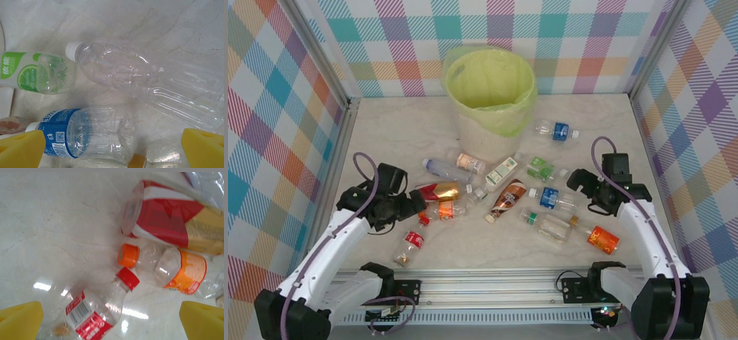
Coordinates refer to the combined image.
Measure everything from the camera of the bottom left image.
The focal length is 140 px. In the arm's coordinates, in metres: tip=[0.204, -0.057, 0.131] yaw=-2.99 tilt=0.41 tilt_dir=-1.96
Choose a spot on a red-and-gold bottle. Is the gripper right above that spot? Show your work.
Red-and-gold bottle: pixel (164, 217)
Going straight down, the gripper lands at: (93, 271)
Error right in the picture ≈ 0.069 m
Error up in the picture ≈ 0.069 m
Picture right, in the arm's axes = (cos(yaw), sin(yaw)) = (cos(-2.99), sin(-2.99)) = (-0.989, -0.151)
Picture up, in the arm's axes = (-sin(yaw), cos(yaw)) = (0.151, -0.989)
Move = error right * picture right + error up * picture up = 0.069 * (-0.989, -0.151) + 0.069 * (0.151, -0.989) = (-0.058, -0.079) m
Goal = tip + move = (0.204, -0.057) + (-0.058, -0.079) = (0.146, -0.136) m
Length of the move = sqrt((-0.058)^2 + (-0.079)^2) = 0.098 m
Lined up (within 0.02 m)? 0.098 >= 0.02, so no
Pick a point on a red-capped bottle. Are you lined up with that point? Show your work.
Red-capped bottle: pixel (94, 312)
Going straight down, the gripper lands at: (93, 271)
Error right in the picture ≈ -0.005 m
Error up in the picture ≈ -0.034 m
Picture right, in the arm's axes = (cos(yaw), sin(yaw)) = (cos(-2.99), sin(-2.99)) = (-0.989, -0.151)
Picture up, in the arm's axes = (-sin(yaw), cos(yaw)) = (0.151, -0.989)
Move = error right * picture right + error up * picture up = -0.005 * (-0.989, -0.151) + (-0.034) * (0.151, -0.989) = (0.000, 0.034) m
Goal = tip + move = (0.204, -0.057) + (0.000, 0.034) = (0.204, -0.023) m
Length of the move = sqrt(0.000^2 + 0.034^2) = 0.034 m
Lined up (within 0.02 m)? 0.034 >= 0.02, so no
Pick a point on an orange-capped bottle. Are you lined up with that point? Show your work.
Orange-capped bottle: pixel (164, 266)
Going straight down, the gripper lands at: (93, 271)
Error right in the picture ≈ 0.088 m
Error up in the picture ≈ 0.012 m
Picture right, in the arm's axes = (cos(yaw), sin(yaw)) = (cos(-2.99), sin(-2.99)) = (-0.989, -0.151)
Picture up, in the arm's axes = (-sin(yaw), cos(yaw)) = (0.151, -0.989)
Move = error right * picture right + error up * picture up = 0.088 * (-0.989, -0.151) + 0.012 * (0.151, -0.989) = (-0.085, -0.025) m
Goal = tip + move = (0.204, -0.057) + (-0.085, -0.025) = (0.119, -0.082) m
Length of the move = sqrt((-0.085)^2 + (-0.025)^2) = 0.089 m
Lined up (within 0.02 m)? 0.089 >= 0.02, so no
